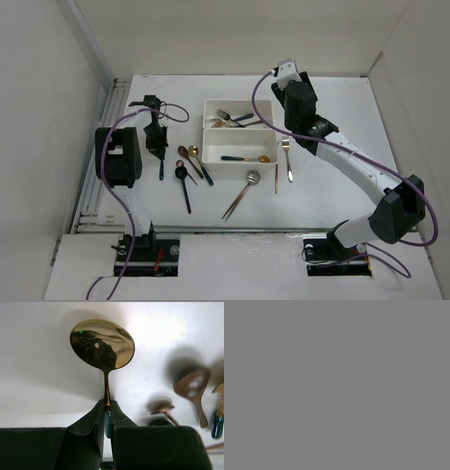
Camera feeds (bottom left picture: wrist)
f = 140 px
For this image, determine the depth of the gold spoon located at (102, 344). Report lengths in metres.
I'd say 0.096 m.
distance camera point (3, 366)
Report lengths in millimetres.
Looks like 114 mm.
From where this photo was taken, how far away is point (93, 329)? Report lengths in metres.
0.089 m from the camera.
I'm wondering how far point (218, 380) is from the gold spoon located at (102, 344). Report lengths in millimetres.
Close to 128 mm.
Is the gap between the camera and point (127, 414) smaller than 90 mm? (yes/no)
No.
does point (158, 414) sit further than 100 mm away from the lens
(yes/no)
Yes.
